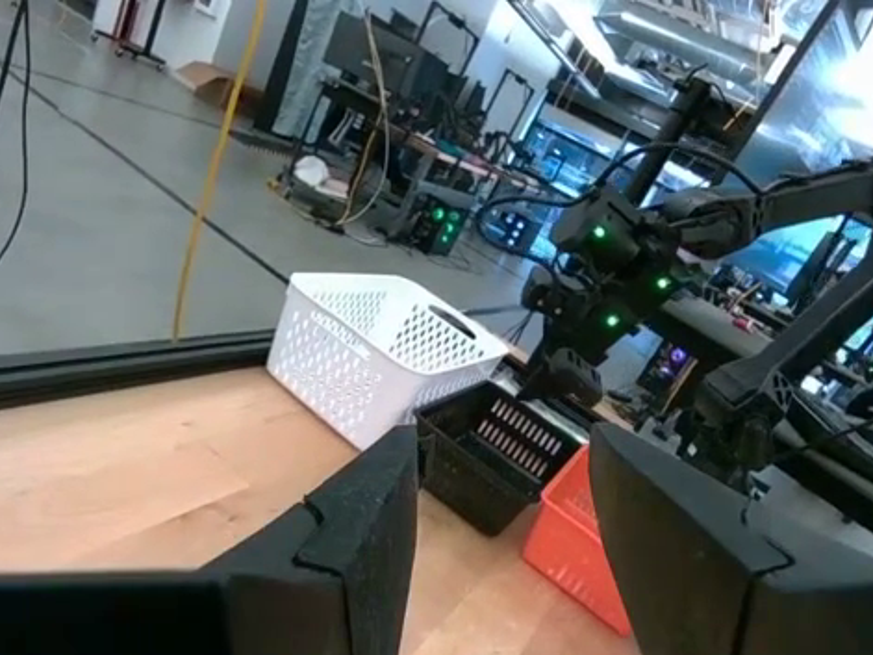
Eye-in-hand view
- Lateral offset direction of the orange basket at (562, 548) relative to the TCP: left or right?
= right
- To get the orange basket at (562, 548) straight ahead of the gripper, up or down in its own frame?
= down
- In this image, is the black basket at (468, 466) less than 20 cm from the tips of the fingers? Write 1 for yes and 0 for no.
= 0
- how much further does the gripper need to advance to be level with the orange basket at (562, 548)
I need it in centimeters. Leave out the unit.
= 24.7
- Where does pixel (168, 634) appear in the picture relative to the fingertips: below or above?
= below
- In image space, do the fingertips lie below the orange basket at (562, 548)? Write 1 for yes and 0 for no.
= 0
